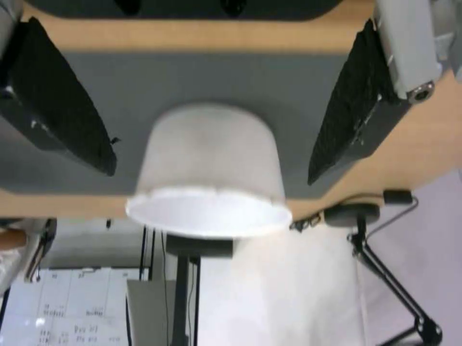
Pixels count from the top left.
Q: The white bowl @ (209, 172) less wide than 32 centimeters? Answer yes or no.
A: Yes.
